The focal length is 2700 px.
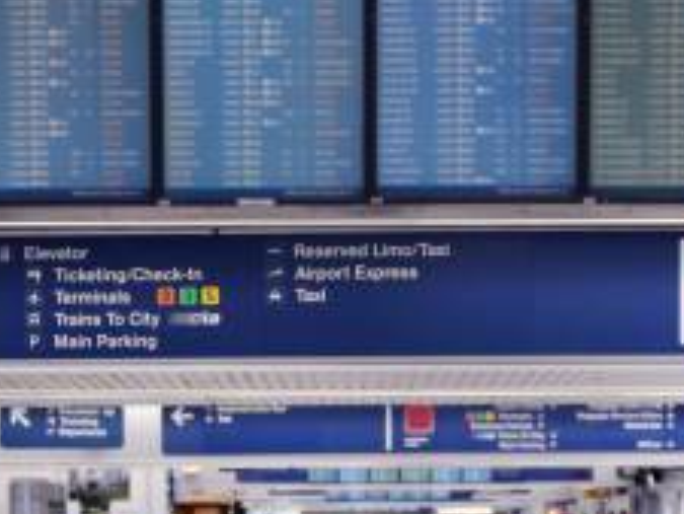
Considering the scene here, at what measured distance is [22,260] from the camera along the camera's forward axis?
48.0 ft

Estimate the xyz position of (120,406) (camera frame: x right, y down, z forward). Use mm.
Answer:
(-2637, 1777, 32420)

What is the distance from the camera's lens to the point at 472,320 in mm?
14217

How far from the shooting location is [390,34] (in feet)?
25.9

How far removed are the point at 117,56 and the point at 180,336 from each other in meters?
6.61

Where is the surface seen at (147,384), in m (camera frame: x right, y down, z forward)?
(-1.86, 1.23, 26.08)

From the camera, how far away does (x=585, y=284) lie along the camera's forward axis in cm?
1479

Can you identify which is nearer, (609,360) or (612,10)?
(612,10)

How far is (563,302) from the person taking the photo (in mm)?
14724

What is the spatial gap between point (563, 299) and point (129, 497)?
36158mm

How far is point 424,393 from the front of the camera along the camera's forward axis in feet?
90.4

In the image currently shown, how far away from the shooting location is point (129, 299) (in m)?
14.6

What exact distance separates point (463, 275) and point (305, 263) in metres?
0.83

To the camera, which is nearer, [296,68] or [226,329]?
[296,68]

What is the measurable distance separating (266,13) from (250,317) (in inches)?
258

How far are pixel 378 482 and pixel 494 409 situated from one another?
30.5 metres

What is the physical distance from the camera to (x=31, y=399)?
28557mm

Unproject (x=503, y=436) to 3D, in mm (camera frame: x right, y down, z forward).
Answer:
(1942, 2164, 32595)

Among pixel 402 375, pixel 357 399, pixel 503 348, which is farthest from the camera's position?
pixel 357 399

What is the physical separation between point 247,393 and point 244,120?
1993 cm

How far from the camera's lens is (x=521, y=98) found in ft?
25.9

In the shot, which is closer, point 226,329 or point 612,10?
point 612,10

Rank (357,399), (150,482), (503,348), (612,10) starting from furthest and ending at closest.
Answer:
(150,482) → (357,399) → (503,348) → (612,10)
